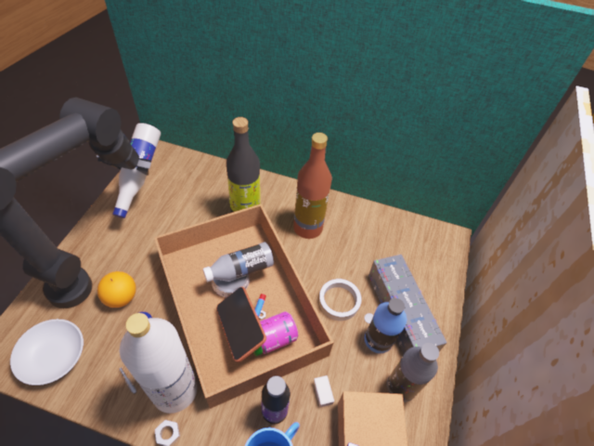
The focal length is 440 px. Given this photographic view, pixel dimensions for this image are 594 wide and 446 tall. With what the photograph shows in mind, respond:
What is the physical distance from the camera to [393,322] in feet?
2.71

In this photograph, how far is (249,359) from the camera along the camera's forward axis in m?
0.90

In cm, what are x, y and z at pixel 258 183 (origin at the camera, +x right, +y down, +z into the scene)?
(-9.0, -9.2, 101.9)

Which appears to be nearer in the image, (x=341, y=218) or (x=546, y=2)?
(x=546, y=2)

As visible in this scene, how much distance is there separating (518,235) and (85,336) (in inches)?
35.83

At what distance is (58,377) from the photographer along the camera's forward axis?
0.83 m

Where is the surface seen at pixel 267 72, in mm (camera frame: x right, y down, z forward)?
(-65, -335, 975)

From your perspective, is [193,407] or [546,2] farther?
[193,407]

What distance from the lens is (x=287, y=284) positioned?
1009 millimetres

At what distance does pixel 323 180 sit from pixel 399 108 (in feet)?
0.74

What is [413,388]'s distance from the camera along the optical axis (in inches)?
31.43

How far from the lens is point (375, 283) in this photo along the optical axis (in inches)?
39.55

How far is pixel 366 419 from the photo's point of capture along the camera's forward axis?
77.0 cm

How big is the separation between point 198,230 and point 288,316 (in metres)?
0.30

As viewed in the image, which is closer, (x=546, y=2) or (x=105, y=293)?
(x=546, y=2)

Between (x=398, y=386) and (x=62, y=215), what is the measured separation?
178.3cm

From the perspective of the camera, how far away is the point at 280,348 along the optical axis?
916 mm
